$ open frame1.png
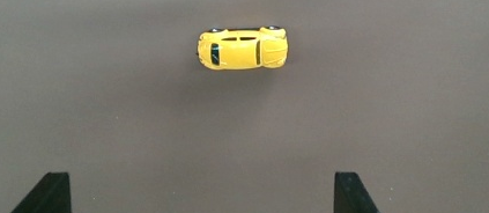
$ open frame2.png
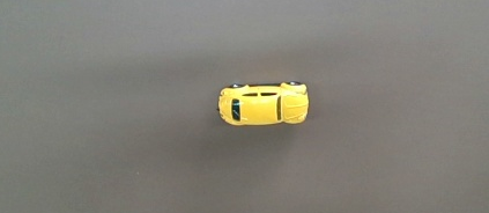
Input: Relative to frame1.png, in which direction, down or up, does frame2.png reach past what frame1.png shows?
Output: up
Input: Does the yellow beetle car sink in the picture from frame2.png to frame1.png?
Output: no
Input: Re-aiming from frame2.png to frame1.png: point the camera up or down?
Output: down
